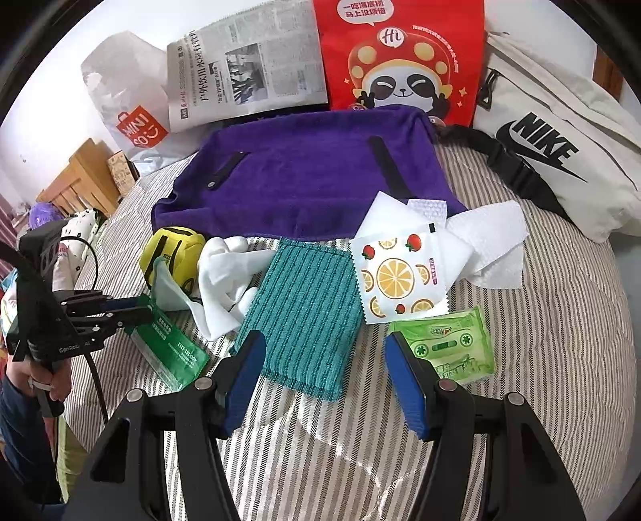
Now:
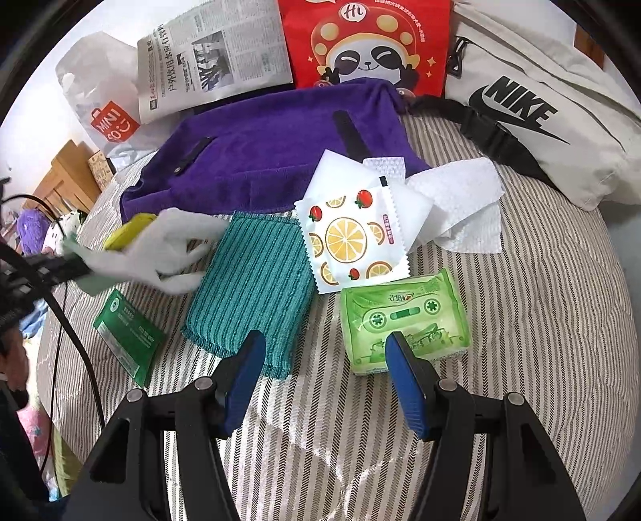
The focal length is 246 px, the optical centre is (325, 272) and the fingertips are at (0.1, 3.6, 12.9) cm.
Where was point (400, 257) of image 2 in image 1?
[441, 296]
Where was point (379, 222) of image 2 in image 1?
[426, 264]
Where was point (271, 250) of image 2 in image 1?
[321, 280]
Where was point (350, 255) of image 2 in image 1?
[398, 292]
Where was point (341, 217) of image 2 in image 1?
[392, 257]
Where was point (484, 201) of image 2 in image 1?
[512, 243]
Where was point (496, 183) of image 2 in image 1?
[522, 226]
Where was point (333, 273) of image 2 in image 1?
[381, 306]
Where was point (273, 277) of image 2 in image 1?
[325, 307]
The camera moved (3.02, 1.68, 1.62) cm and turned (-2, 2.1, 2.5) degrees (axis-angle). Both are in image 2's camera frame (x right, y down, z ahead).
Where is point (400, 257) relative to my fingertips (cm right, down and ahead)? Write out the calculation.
Same point in image 1: (441, 296)
Lens distortion: too large to triangulate
Depth by eye ≈ 14.4 cm
Right of the camera = (x − centre x) × depth ÷ focal length = (400 − 325) × 14.4 ÷ 246 = 4.4 cm
Down from the camera = (y − centre y) × depth ÷ focal length = (257 − 272) × 14.4 ÷ 246 = -0.9 cm
Offset = (right, down, depth) − fingertips = (4.4, -0.9, 14.4) − (0.1, 3.6, 12.9) = (4.3, -4.5, 1.5) cm
Between the fingers? no
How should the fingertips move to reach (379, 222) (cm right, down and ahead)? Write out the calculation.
Same point in image 1: (426, 264)
Lens distortion: too large to triangulate
Depth by eye ≈ 14.4 cm
Right of the camera ≈ 3.3 cm
Down from the camera ≈ -3.0 cm
Offset = (right, down, depth) − fingertips = (3.3, -3.0, 14.4) − (0.1, 3.6, 12.9) = (3.2, -6.6, 1.5) cm
Between the fingers? no
